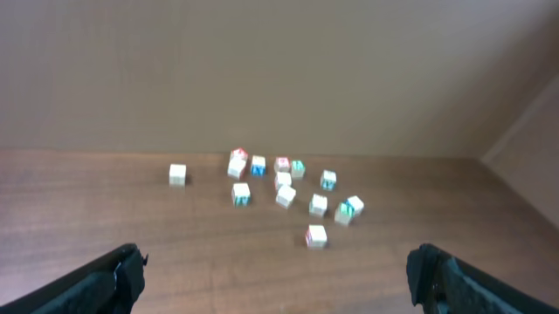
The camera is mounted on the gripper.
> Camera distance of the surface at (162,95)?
562 mm
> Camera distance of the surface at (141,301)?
399 mm
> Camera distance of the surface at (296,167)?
673 mm
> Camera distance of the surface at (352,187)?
709 mm
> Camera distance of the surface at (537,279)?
605 mm
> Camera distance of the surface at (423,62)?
665 mm
